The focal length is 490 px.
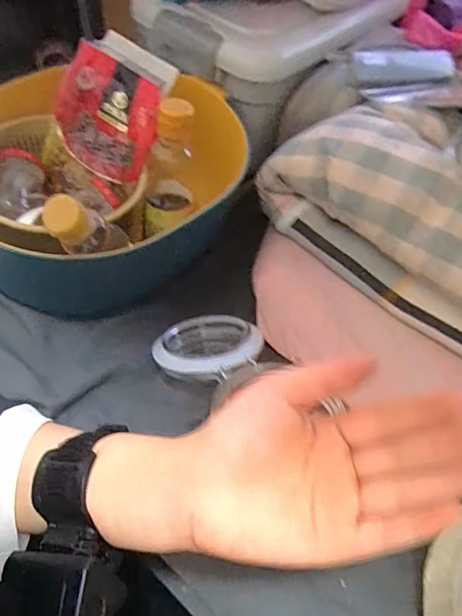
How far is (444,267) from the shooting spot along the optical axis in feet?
1.292

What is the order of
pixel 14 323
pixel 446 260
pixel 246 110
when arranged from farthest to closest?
1. pixel 246 110
2. pixel 14 323
3. pixel 446 260

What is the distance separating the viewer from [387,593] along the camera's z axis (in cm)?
32.6

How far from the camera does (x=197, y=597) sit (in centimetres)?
33.0

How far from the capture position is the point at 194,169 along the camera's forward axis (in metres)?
0.448

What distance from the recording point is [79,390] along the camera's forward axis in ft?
1.312

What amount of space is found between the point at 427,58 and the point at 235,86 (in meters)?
0.186

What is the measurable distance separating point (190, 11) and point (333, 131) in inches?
8.80

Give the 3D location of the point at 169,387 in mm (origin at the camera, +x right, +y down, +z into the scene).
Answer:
(-55, 70, 415)

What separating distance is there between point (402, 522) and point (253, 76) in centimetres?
43.0

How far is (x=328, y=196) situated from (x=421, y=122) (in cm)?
10.3

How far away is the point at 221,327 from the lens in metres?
0.452

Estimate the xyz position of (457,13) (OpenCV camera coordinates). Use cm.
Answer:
(26.9, -35.2, 67.5)

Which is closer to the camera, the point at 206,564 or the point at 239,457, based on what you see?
the point at 239,457

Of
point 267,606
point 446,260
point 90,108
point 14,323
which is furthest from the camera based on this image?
point 90,108

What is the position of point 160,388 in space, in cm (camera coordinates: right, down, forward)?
(-6.2, 7.1, 41.5)

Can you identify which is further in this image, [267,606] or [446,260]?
[446,260]

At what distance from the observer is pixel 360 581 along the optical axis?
333 mm

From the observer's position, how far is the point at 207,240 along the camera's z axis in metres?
0.521

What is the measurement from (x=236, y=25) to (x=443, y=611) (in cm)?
54.2

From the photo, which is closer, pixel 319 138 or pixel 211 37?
pixel 319 138

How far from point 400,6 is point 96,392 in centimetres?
54.5

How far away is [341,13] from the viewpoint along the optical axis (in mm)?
557
